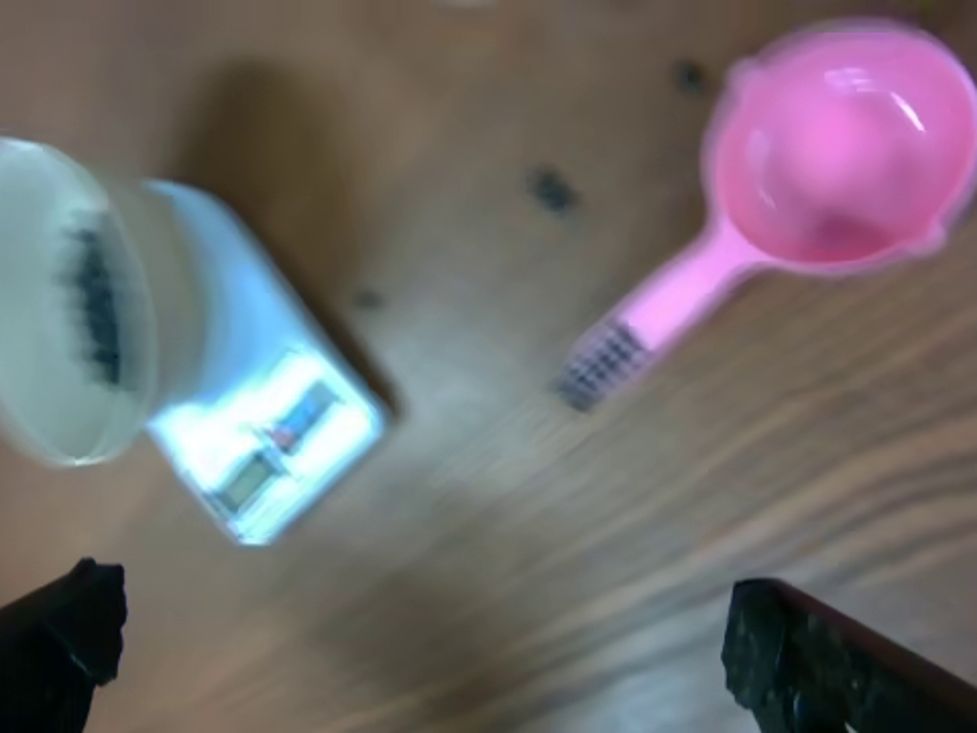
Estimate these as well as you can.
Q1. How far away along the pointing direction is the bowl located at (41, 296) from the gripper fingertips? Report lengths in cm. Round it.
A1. 31cm

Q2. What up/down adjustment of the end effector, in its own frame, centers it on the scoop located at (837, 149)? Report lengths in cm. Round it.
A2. 5cm up

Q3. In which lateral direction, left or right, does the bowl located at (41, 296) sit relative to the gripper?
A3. left

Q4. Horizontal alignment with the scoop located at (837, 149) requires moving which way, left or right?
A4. right

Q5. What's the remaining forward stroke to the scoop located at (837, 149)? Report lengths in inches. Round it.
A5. 6in

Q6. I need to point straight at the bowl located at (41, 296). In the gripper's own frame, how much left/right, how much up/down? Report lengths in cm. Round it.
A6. 24cm left / 6cm down

